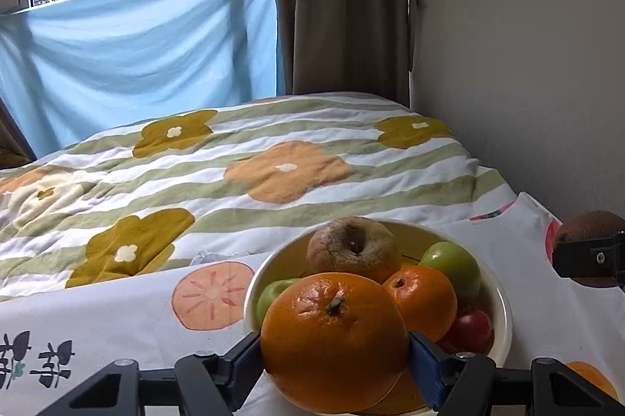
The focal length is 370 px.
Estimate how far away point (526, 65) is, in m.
0.788
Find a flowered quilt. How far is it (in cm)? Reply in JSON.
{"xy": [230, 181], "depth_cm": 81.4}
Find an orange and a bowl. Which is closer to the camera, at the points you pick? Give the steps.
Orange: at (335, 335), depth: about 12.2 cm
Bowl: at (288, 262), depth: about 31.1 cm
Depths: 12.2 < 31.1
Closer: orange
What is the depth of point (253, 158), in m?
0.895
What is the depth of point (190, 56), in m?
1.267
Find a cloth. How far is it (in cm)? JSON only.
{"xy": [187, 39], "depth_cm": 121.8}
